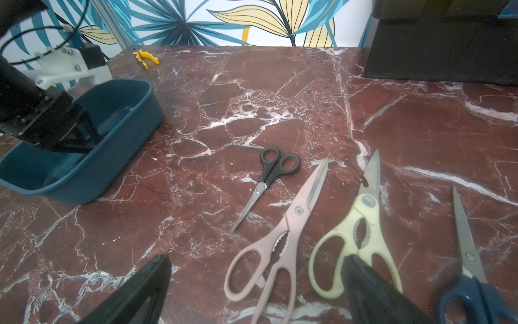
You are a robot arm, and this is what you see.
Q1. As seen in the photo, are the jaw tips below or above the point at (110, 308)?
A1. above

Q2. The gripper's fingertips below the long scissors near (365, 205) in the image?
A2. yes

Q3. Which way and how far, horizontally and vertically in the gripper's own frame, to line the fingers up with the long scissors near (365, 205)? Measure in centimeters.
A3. 13.2 centimetres to the right, 5.5 centimetres down

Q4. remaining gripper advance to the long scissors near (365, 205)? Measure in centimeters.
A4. roughly 11.0 centimetres

